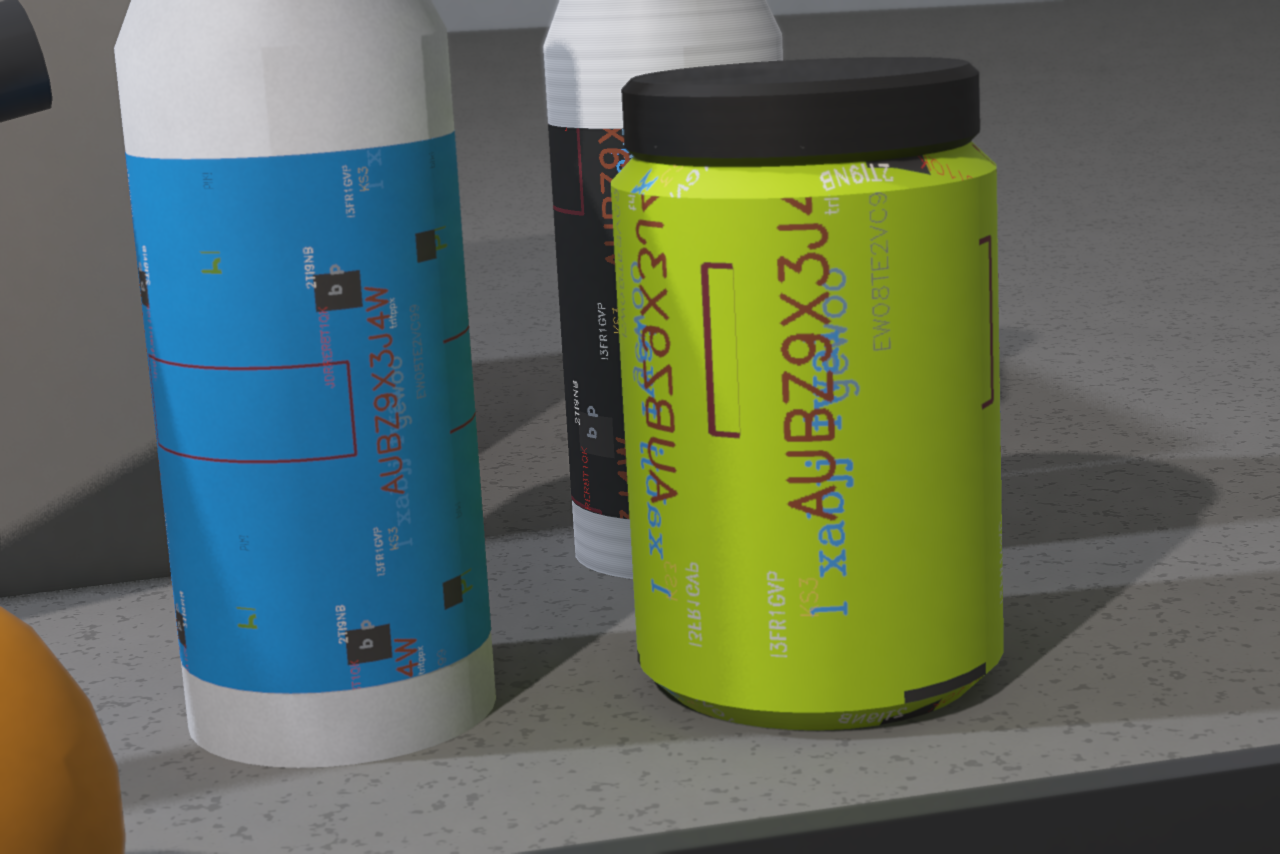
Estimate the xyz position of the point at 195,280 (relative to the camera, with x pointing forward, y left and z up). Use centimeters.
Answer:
(38.2, 8.1, 2.7)

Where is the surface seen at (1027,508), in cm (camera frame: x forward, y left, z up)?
(54.7, -10.1, -2.1)

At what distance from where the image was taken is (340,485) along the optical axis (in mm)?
388

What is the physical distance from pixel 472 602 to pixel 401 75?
0.104 meters

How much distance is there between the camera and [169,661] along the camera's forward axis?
46.4 cm

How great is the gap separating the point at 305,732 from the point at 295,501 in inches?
1.79

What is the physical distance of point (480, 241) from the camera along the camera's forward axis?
1094 mm

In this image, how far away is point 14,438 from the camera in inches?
20.14

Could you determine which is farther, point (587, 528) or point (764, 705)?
point (587, 528)

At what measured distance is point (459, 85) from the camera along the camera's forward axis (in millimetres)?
2320

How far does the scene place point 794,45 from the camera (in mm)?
2743

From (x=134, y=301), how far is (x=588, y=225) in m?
0.115

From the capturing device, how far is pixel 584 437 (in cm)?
50.7

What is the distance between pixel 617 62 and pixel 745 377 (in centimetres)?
12.0

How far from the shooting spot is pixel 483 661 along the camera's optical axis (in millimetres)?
419

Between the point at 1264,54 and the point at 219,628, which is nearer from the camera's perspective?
the point at 219,628

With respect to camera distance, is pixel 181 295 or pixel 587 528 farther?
pixel 587 528
